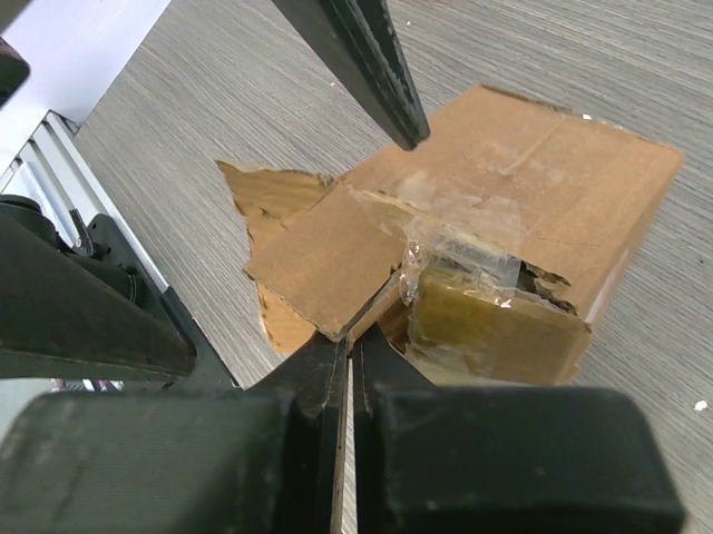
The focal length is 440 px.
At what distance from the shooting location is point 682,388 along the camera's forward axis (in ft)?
0.681

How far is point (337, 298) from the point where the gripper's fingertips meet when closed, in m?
0.044

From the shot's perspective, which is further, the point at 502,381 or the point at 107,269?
the point at 107,269

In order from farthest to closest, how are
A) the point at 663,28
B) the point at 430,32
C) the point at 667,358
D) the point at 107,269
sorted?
the point at 107,269, the point at 430,32, the point at 663,28, the point at 667,358

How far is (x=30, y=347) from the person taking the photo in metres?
0.088

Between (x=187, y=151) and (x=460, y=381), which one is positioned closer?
(x=460, y=381)

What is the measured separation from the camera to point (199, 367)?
33.9 centimetres

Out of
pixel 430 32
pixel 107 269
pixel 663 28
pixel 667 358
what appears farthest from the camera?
pixel 107 269

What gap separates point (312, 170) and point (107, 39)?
1.249ft

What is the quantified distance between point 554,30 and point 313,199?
23.0 centimetres

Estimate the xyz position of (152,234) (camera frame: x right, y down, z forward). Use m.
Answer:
(-0.190, -0.030, 0.401)

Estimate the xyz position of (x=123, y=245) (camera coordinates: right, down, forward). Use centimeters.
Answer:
(-22.0, -2.0, 40.5)

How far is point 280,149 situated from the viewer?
355mm

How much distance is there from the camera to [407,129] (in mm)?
112

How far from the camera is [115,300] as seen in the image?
0.121 metres

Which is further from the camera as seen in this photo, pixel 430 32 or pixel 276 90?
pixel 276 90

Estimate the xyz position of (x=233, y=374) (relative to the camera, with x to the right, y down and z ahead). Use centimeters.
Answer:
(-9.3, 8.0, 32.5)

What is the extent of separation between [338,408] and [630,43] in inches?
11.51

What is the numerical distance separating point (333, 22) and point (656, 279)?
8.54 inches

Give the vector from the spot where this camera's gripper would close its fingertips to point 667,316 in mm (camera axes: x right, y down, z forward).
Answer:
(158, 7, 67)

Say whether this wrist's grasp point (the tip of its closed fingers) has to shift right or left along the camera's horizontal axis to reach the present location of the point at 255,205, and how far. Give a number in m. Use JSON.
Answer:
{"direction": "left", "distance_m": 0.035}

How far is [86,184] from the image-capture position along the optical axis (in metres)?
0.465

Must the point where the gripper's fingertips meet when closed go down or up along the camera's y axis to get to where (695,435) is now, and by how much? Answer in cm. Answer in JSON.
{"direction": "down", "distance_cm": 6.1}

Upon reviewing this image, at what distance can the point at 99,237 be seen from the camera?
0.423 meters

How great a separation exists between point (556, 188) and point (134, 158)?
1.414ft

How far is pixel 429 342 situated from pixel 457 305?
1.7 cm

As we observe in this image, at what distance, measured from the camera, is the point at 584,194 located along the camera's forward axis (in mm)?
125
